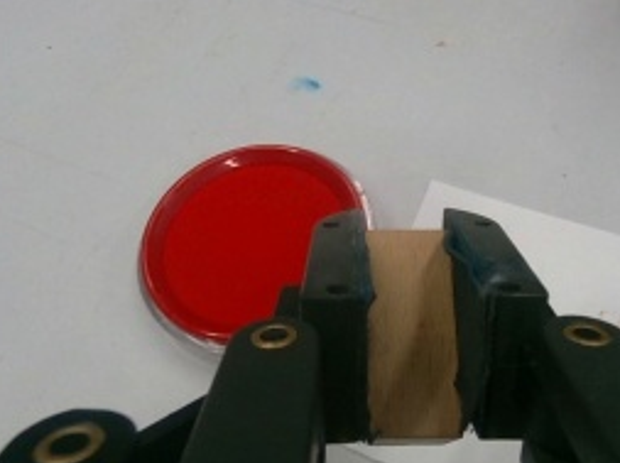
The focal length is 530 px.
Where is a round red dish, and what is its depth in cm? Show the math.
Location: (224, 246)
Edges: (165, 318), (305, 151)
Apparent size = √((305 - 165)² + (318 - 151)²) = 218 px
Physical size ≈ 7.4 cm
Distance from the camera = focal length × physical size / apparent size = 530 × 7.4 / 218 = 18.0 cm
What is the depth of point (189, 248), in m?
0.177
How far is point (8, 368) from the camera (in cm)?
17.8
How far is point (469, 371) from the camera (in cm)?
9.0
